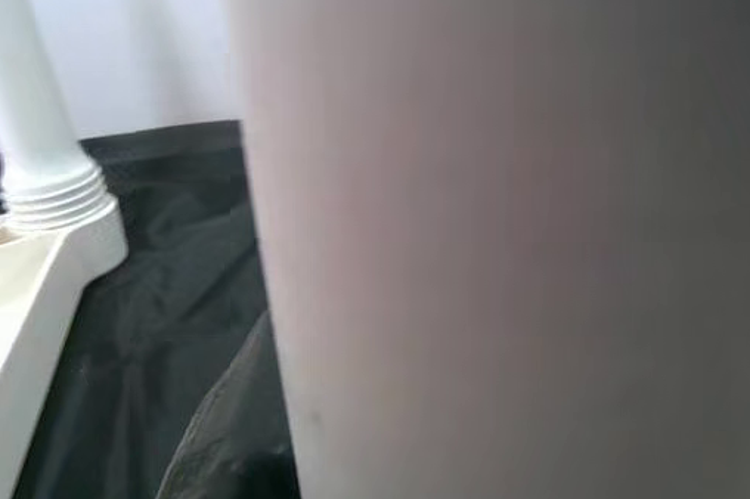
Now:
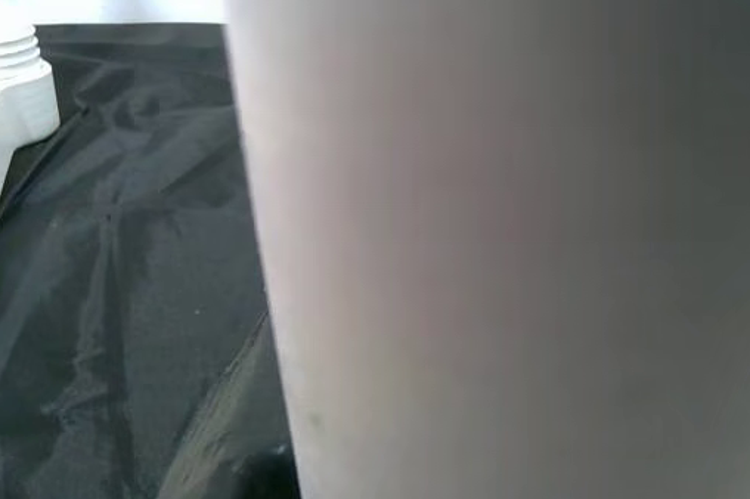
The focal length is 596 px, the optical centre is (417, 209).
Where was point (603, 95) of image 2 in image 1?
out of view
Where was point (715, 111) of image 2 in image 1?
out of view
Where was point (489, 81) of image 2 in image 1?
out of view
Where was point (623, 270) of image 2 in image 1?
out of view
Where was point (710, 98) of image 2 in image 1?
out of view
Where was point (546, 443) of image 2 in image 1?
out of view
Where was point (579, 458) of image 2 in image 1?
out of view
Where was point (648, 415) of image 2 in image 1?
out of view
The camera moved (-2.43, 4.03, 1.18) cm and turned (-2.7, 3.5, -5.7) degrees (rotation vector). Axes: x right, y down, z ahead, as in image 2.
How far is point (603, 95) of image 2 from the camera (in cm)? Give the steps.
Same point in image 1: out of view, so can't triangulate
Depth by eye ≈ 4.1 cm
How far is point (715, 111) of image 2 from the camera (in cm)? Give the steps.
Same point in image 1: out of view, so can't triangulate
Depth by eye ≈ 4.1 cm
